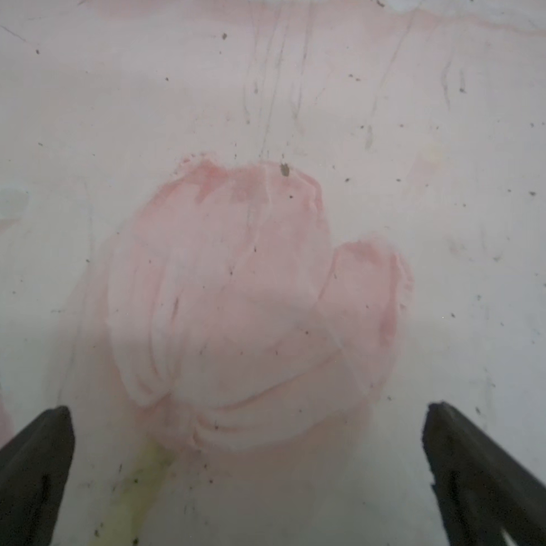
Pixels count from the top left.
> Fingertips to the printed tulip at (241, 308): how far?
4.6 cm
